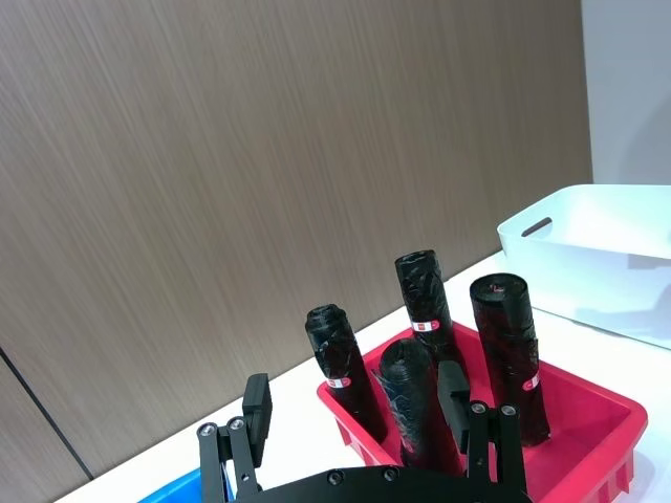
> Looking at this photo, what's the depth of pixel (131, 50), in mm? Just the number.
454
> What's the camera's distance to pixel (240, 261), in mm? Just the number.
553
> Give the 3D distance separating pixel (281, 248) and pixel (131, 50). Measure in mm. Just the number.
294
